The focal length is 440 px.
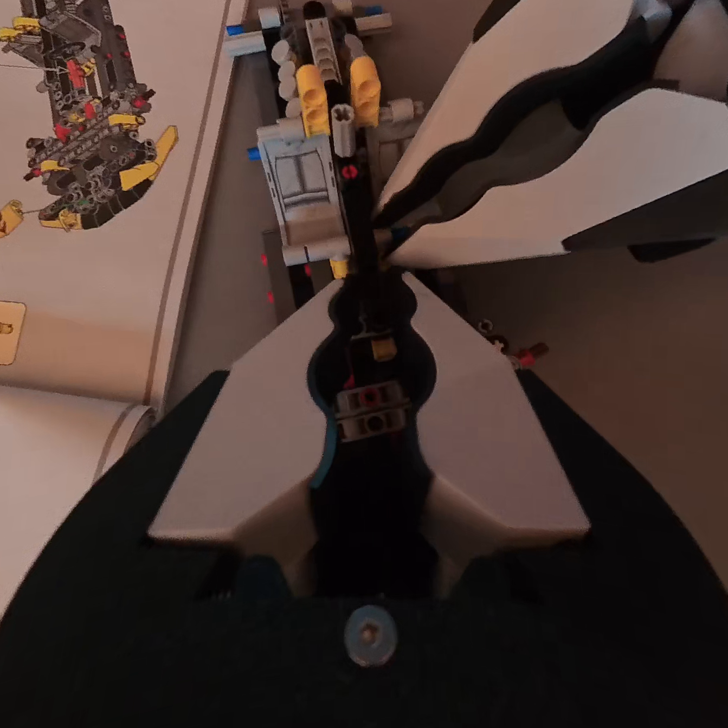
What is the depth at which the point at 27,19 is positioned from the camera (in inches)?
7.70

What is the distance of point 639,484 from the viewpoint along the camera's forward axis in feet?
0.235

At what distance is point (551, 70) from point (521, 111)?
1.6 cm

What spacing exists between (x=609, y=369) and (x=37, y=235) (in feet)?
0.773

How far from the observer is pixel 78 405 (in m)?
0.157

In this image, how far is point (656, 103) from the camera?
9.3 cm

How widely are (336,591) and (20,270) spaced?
172 millimetres

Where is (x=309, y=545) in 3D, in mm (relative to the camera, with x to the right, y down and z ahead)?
(-9, 29, 74)

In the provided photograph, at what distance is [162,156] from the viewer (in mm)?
184

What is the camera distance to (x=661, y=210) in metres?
0.097

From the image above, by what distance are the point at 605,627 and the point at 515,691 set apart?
16 mm

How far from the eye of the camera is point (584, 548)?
0.211ft

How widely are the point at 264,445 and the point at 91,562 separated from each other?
0.029 m

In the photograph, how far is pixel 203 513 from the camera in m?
0.070

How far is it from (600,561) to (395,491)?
92mm

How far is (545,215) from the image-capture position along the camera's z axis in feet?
0.368

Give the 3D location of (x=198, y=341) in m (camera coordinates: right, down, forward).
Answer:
(-0.065, -0.010, 0.174)

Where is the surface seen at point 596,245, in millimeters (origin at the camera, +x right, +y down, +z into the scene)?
(59, -30, 106)
